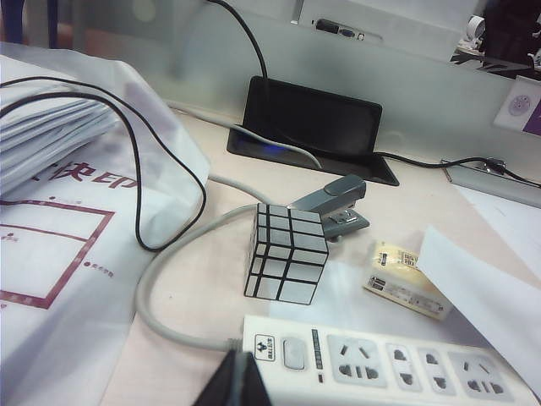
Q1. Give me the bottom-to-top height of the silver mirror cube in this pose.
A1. The silver mirror cube rises 6 cm from the table.

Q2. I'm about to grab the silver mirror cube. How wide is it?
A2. To fit around the silver mirror cube, the fingers should spread 6 cm.

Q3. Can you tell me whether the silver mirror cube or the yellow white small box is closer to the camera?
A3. The nearer to the camera, of the silver mirror cube and the yellow white small box, is the silver mirror cube.

